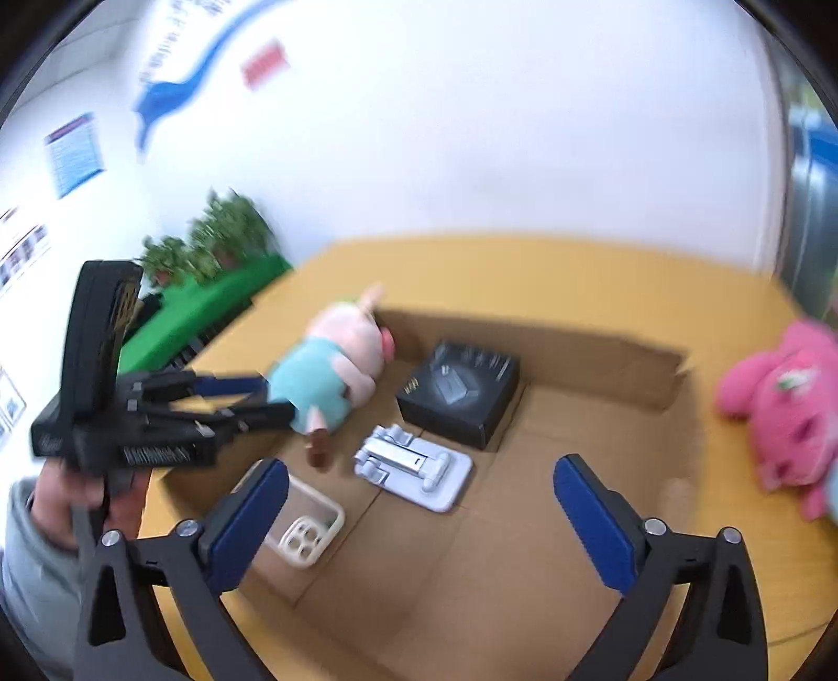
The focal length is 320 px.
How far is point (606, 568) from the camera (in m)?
0.064
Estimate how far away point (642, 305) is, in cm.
42.8
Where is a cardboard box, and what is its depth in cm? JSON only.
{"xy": [490, 590], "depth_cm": 20.0}
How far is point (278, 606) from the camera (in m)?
0.205
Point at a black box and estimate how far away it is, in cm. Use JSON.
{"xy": [458, 396], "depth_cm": 30.9}
